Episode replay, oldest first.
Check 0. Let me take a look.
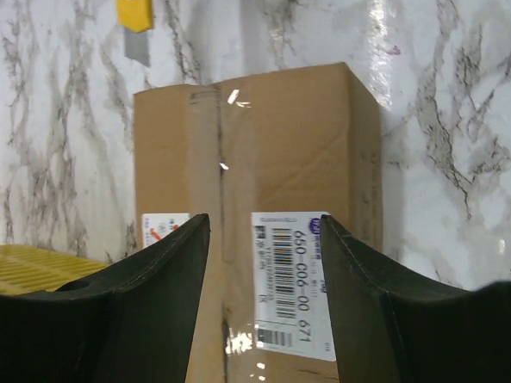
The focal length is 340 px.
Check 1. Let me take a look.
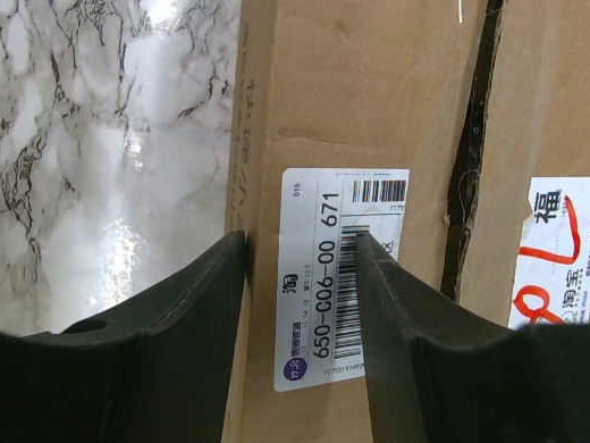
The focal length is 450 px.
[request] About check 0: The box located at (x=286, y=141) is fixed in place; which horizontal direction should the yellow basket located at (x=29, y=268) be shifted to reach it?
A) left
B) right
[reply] B)
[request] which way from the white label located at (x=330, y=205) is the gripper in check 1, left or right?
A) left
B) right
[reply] A)
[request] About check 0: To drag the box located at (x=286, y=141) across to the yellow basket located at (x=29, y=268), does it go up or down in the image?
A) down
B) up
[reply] A)
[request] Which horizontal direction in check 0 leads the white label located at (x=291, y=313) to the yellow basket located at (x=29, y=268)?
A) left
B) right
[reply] A)
